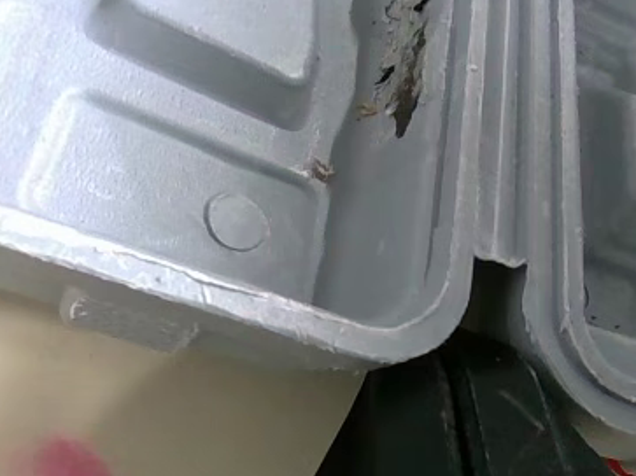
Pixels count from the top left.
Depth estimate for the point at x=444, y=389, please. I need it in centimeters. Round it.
7 cm
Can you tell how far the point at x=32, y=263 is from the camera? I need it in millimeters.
68 mm
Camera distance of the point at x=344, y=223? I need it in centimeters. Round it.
10 cm
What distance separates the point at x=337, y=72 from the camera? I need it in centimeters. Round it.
11 cm
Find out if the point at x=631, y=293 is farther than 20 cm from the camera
no
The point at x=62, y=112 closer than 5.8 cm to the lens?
no
